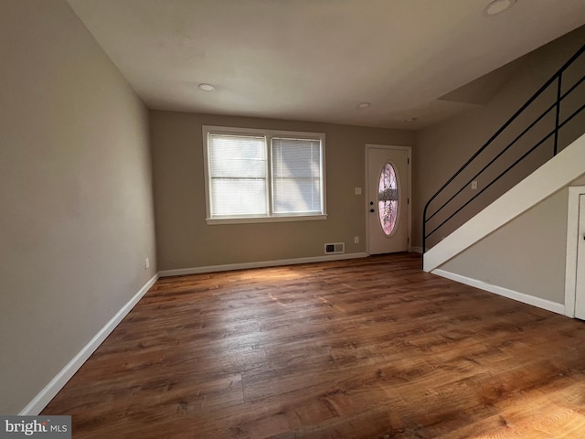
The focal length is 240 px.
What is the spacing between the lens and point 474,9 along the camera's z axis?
178 cm

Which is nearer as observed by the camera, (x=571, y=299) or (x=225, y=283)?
(x=571, y=299)

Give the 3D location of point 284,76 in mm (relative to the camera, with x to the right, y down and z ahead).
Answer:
(-86, -1592, 2688)

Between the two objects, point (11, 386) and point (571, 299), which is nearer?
point (11, 386)

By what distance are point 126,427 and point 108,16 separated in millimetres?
2627

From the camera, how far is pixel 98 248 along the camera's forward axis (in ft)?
6.41

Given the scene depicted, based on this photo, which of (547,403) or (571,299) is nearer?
(547,403)

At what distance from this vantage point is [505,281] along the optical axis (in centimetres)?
271

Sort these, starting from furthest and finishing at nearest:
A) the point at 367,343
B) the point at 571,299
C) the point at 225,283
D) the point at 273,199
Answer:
the point at 273,199 → the point at 225,283 → the point at 571,299 → the point at 367,343

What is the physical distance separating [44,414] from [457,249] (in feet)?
13.2

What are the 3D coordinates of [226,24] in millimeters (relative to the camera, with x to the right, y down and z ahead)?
(-514, -1514, 1873)

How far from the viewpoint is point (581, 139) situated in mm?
2049

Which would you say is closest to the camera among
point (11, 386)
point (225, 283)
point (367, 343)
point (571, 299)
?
point (11, 386)

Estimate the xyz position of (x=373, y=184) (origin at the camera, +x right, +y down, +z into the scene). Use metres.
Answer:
(1.59, -0.69, 4.74)

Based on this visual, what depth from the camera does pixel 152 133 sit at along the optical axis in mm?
3588

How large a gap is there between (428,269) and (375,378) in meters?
2.69

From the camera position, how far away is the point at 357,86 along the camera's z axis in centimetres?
296

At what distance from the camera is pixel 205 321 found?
227 centimetres

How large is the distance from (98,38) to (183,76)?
2.49 feet

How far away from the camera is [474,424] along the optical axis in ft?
3.74

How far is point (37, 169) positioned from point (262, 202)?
116 inches

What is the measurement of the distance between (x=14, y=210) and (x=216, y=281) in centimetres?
248

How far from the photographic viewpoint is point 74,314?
162 cm
